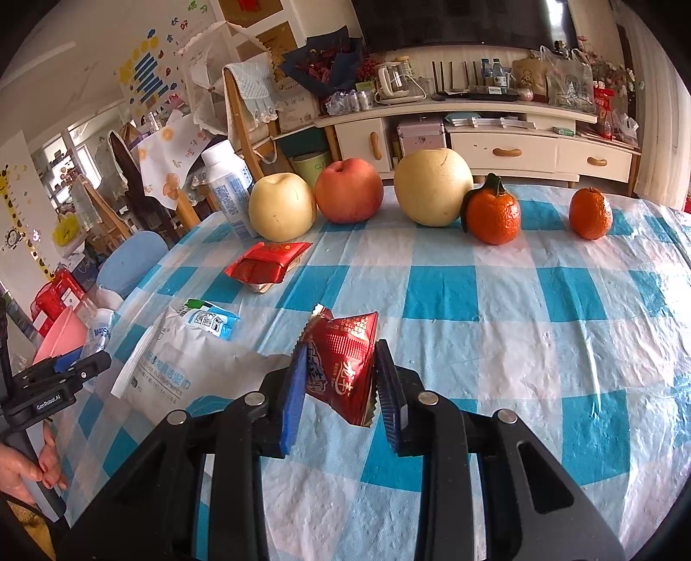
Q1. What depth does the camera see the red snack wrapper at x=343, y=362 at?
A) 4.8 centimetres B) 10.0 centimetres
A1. B

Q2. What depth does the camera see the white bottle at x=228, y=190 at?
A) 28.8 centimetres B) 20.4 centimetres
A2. A

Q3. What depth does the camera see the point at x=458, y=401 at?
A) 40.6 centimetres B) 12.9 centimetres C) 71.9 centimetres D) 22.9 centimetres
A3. B

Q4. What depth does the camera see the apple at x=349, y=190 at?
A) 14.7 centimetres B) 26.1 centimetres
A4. B

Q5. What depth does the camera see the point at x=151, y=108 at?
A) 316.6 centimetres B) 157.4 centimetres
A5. B

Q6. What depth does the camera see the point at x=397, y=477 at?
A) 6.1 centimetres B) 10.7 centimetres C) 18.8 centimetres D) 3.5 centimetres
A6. B

